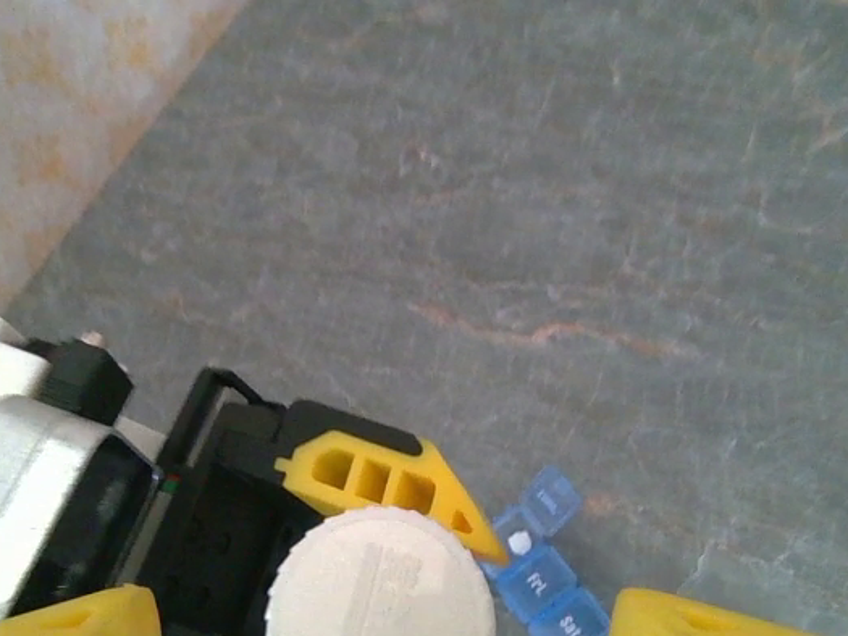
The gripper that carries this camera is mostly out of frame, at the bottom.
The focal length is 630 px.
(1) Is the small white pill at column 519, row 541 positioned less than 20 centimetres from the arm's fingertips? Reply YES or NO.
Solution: NO
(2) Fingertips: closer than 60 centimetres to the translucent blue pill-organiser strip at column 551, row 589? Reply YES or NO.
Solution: YES
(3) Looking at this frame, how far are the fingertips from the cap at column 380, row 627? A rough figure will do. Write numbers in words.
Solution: two centimetres
